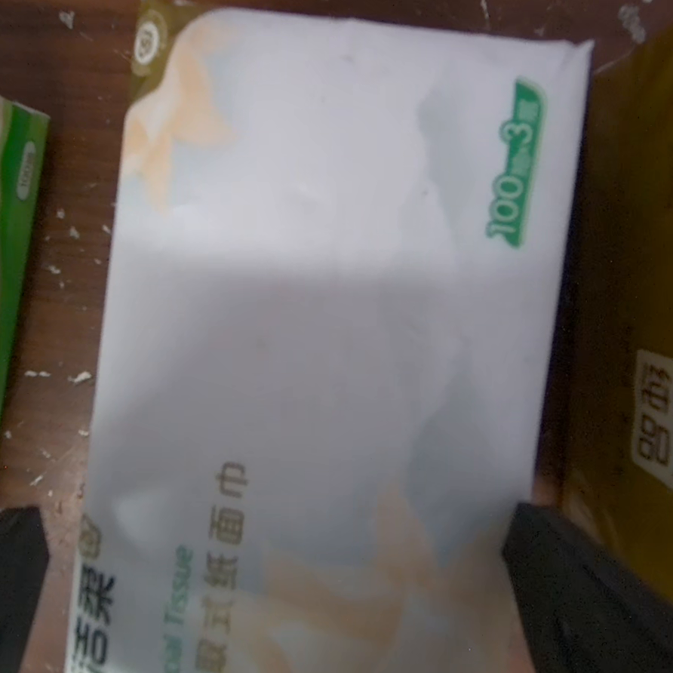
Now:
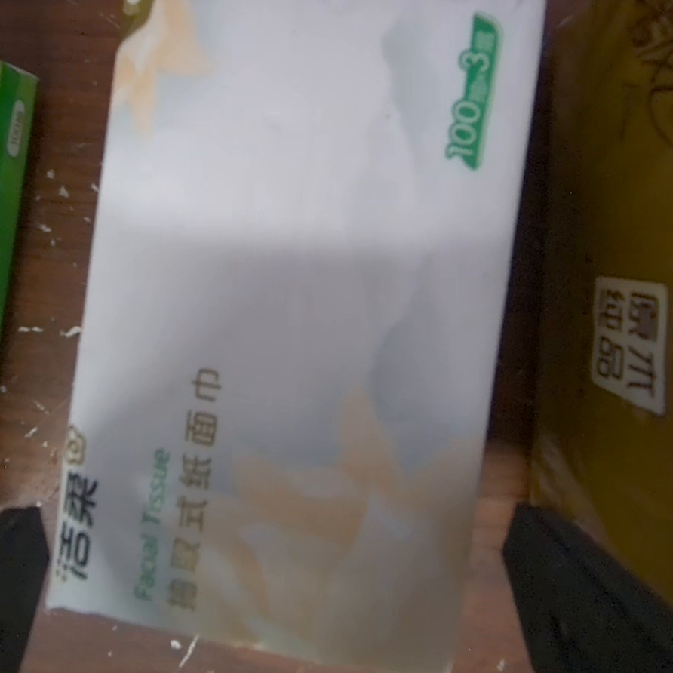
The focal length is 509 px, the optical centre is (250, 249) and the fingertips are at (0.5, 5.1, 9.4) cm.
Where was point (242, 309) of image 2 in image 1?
[265, 391]
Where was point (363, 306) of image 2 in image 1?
[397, 394]
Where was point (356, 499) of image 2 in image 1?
[393, 597]
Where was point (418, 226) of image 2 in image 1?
[456, 309]
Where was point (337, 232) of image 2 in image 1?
[370, 312]
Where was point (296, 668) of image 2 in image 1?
out of view
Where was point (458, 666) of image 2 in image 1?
out of view
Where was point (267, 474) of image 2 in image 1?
[298, 573]
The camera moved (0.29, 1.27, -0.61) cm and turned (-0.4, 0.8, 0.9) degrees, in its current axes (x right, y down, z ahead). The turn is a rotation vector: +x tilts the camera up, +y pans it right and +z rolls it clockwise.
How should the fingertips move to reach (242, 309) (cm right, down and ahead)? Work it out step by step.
Match in image 1: (265, 391)
Lens distortion: small
Without the rotation = (265, 391) rotated by (0.4, -0.8, -0.9) degrees = (260, 387)
Disparity in y = 387 − 309 = 78 px
Pixels from centre = 387 − 249 = 138 px
Depth = (focal length × move down − pixels from centre × move ahead) / disparity = (509 × 1.27 − 138 × (-0.61)) / 78 = (646.43 − (-84.18)) / 78 = 730.61 / 78 = 9.4 cm
Right of the camera = (x − centre x) × depth / focal length = (242 − 250) × 9.4 / 509 = -0.1 cm
Down from the camera = (y − centre y) × depth / focal length = (309 − 249) × 9.4 / 509 = 1.1 cm
Offset = (right, down, depth) − fingertips = (-0.1, 1.1, 9.4) − (0.5, 5.1, 9.4) = (-0.6, -4.0, 0.0) cm
Between the fingers? no
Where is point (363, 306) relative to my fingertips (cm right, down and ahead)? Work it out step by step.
Match in image 1: (397, 394)
Lens distortion: small
Without the rotation = (397, 394) rotated by (0.4, -0.8, -0.9) degrees = (391, 387)
Disparity in y = 387 − 306 = 81 px
Pixels from centre = 387 − 249 = 138 px
Depth = (focal length × move down − pixels from centre × move ahead) / disparity = (509 × 1.27 − 138 × (-0.61)) / 81 = (646.43 − (-84.18)) / 81 = 730.61 / 81 = 9.0 cm
Right of the camera = (x − centre x) × depth / focal length = (363 − 250) × 9.0 / 509 = 2.0 cm
Down from the camera = (y − centre y) × depth / focal length = (306 − 249) × 9.0 / 509 = 1.0 cm
Offset = (right, down, depth) − fingertips = (2.0, 1.0, 9.0) − (0.5, 5.1, 9.4) = (1.5, -4.1, -0.4) cm
Between the fingers? no
